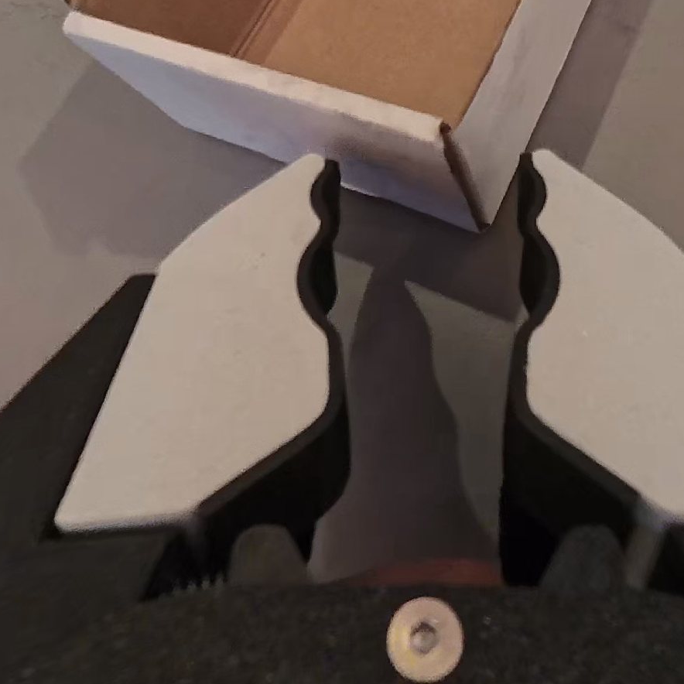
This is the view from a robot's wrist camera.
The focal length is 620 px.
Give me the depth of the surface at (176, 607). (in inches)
Around 2.3 in.
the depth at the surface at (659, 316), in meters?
Around 0.080 m.
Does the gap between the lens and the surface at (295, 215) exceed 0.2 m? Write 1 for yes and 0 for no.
0
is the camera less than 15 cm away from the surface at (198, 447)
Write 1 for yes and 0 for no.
1
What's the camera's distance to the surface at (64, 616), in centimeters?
Around 6.5 cm.
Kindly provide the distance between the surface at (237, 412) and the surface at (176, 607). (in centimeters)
Around 2.3 cm.
